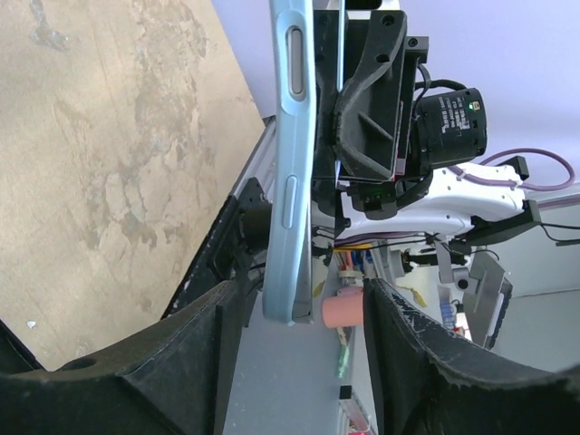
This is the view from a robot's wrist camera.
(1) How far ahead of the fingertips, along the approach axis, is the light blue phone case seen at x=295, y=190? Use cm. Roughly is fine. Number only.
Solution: 1
